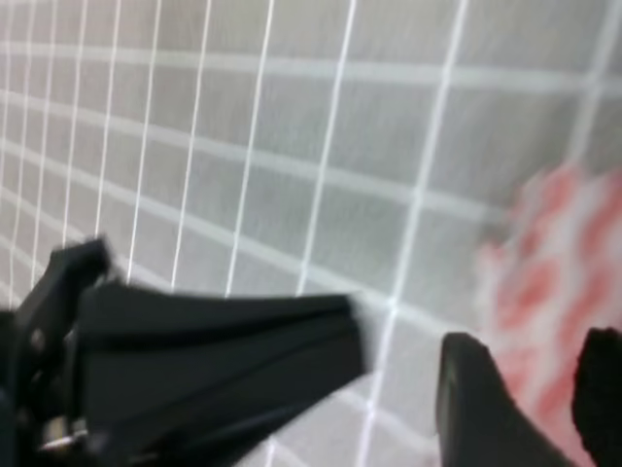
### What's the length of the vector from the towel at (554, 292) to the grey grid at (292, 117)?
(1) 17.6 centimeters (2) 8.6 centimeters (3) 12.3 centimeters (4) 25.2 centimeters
3

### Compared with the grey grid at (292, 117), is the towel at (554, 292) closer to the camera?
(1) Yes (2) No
1

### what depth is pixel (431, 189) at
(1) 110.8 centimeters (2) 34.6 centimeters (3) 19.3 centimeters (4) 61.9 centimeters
3

